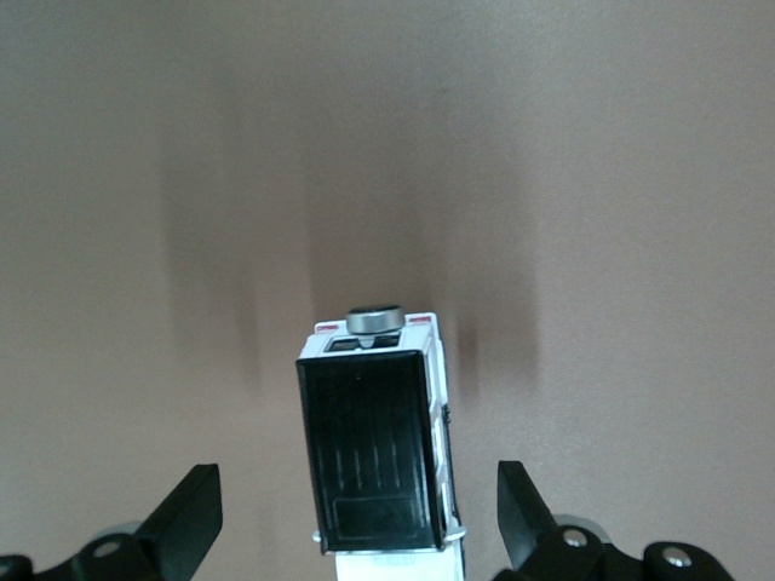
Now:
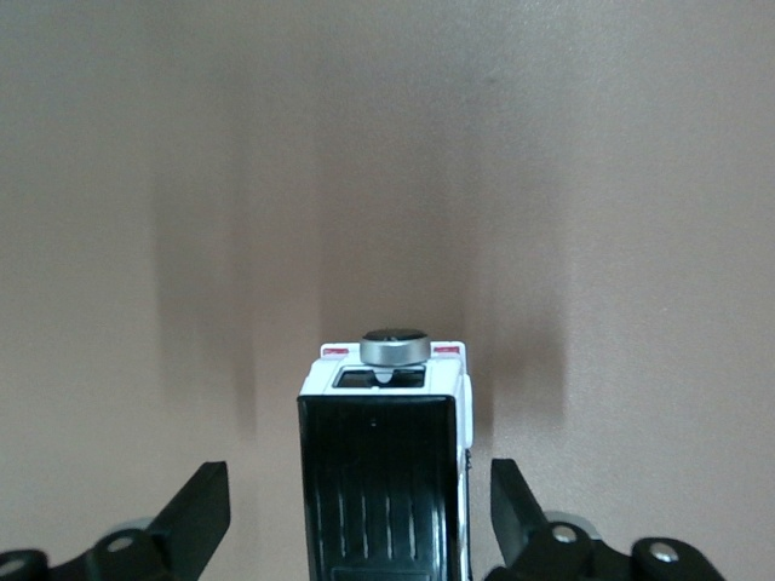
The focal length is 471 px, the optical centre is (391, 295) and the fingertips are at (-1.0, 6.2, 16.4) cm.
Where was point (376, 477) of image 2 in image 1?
[363, 421]
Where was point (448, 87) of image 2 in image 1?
[408, 98]
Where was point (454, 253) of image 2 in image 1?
[424, 238]
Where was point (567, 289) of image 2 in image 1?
[522, 264]
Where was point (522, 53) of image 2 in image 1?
[469, 65]
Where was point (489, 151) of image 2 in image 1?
[447, 150]
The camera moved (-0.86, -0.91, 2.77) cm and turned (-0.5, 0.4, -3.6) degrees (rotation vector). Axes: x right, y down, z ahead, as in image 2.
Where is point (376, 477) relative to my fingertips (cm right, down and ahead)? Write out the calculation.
Match in image 1: (363, 421)
Lens distortion: small
With the camera's turn undone = (363, 421) rotated by (0.5, -0.4, 3.6) degrees = (352, 415)
Disparity in y = 415 - 477 = -62 px
Pixels from centre = 415 - 295 = 120 px
Depth = (focal length * move down - pixels from centre * move ahead) / disparity = (471 * (-0.91) - 120 * 2.77) / (-62) = (-428.61 - 332.4) / (-62) = -761.01 / (-62) = 12.3 cm
Right of the camera = (x - centre x) * depth / focal length = (376 - 391) * 12.3 / 471 = -0.4 cm
Down from the camera = (y - centre y) * depth / focal length = (477 - 295) * 12.3 / 471 = 4.8 cm
From the fingertips = (right, down, depth) - fingertips = (-0.4, 4.8, 12.3) - (-1.0, 6.2, 16.4) = (0.6, -1.4, -4.1) cm
Would the fingertips close on that exact spot? maybe
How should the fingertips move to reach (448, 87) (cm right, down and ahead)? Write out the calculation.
Match in image 1: (408, 98)
Lens distortion: small
With the camera's turn undone = (408, 98) rotated by (0.5, -0.4, 3.6) degrees = (417, 95)
Disparity in x = 417 - 448 = -31 px
Pixels from centre = 417 - 391 = 26 px
Depth = (focal length * move right - pixels from centre * move ahead) / disparity = (471 * (-0.86) - 26 * 2.77) / (-31) = (-405.06 - 72.02) / (-31) = -477.08 / (-31) = 15.4 cm
Right of the camera = (x - centre x) * depth / focal length = (448 - 391) * 15.4 / 471 = 1.9 cm
Down from the camera = (y - centre y) * depth / focal length = (87 - 295) * 15.4 / 471 = -6.8 cm
From the fingertips = (right, down, depth) - fingertips = (1.9, -6.8, 15.4) - (-1.0, 6.2, 16.4) = (2.9, -13.0, -1.0) cm
Would the fingertips close on that exact spot? no
